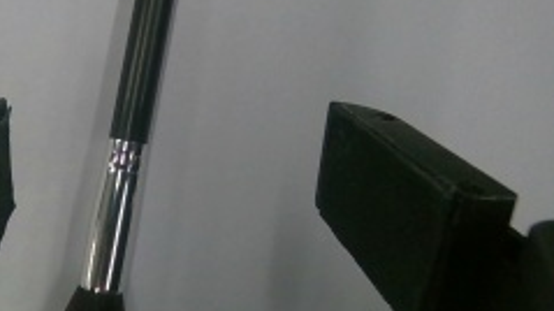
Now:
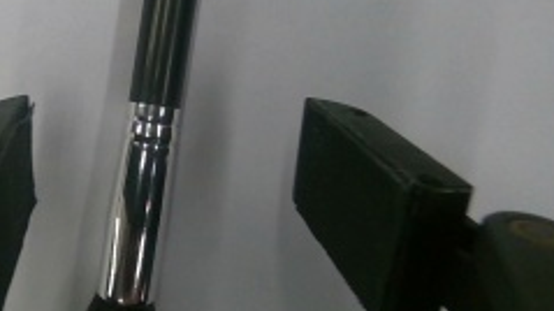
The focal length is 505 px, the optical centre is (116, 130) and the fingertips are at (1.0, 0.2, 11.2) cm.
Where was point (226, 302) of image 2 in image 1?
[182, 299]
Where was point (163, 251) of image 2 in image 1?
[132, 253]
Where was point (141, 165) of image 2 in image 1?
[116, 186]
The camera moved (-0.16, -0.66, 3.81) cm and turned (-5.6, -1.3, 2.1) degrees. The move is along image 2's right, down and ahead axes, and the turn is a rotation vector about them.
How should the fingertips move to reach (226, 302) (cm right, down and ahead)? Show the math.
Same point in image 1: (182, 299)
Lens distortion: small
Without the rotation = (182, 299) rotated by (5.6, 1.3, -2.1) degrees = (197, 244)
Shift in y = 244 - 302 = -58 px
Pixels from centre = 244 - 130 = 114 px
Depth = (focal length * move down - pixels from centre * move ahead) / shift = (505 * (-0.66) - 114 * 3.81) / (-58) = (-333.3 - 434.34) / (-58) = -767.64 / (-58) = 13.2 cm
Right of the camera = (x - centre x) * depth / focal length = (226 - 116) * 13.2 / 505 = 2.9 cm
Down from the camera = (y - centre y) * depth / focal length = (302 - 130) * 13.2 / 505 = 4.5 cm
Offset = (right, down, depth) - fingertips = (2.9, 4.5, 13.2) - (1.0, 0.2, 11.2) = (1.9, 4.3, 2.0) cm
Between the fingers? no
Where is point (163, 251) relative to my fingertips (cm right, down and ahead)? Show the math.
Same point in image 1: (132, 253)
Lens distortion: small
Without the rotation = (132, 253) rotated by (5.6, 1.3, -2.1) degrees = (147, 201)
Shift in y = 201 - 251 = -50 px
Pixels from centre = 201 - 130 = 71 px
Depth = (focal length * move down - pixels from centre * move ahead) / shift = (505 * (-0.66) - 71 * 3.81) / (-50) = (-333.3 - 270.51) / (-50) = -603.81 / (-50) = 12.1 cm
Right of the camera = (x - centre x) * depth / focal length = (163 - 116) * 12.1 / 505 = 1.1 cm
Down from the camera = (y - centre y) * depth / focal length = (251 - 130) * 12.1 / 505 = 2.9 cm
Offset = (right, down, depth) - fingertips = (1.1, 2.9, 12.1) - (1.0, 0.2, 11.2) = (0.1, 2.7, 0.9) cm
Between the fingers? no
